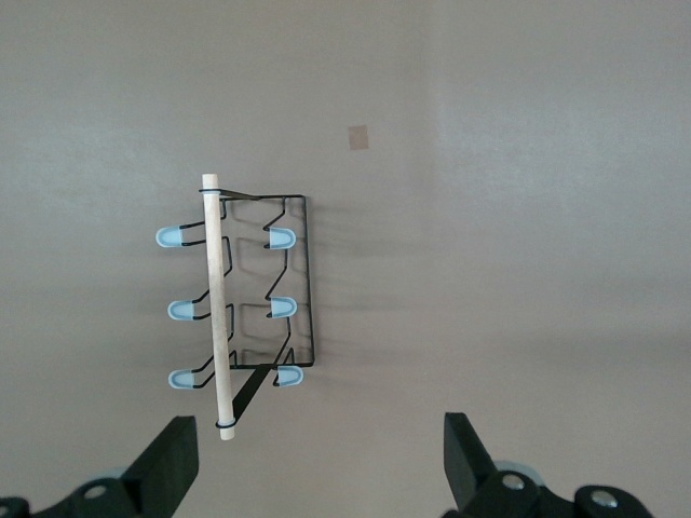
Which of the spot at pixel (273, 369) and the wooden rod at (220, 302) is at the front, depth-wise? wooden rod at (220, 302)
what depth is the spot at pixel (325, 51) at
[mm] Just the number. 521
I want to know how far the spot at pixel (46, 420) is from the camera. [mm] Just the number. 583
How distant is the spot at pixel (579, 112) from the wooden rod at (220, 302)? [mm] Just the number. 485
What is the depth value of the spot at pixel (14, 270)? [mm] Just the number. 562
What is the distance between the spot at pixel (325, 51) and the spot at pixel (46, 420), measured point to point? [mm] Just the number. 630
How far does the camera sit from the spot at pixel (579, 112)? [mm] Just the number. 522
